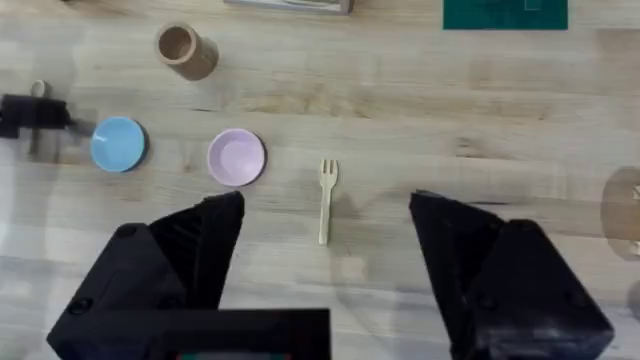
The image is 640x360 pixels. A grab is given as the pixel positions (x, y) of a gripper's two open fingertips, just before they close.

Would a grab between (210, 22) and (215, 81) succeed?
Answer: No

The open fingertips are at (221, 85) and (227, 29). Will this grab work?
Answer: No

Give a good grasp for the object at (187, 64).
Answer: [[166, 75], [206, 33]]

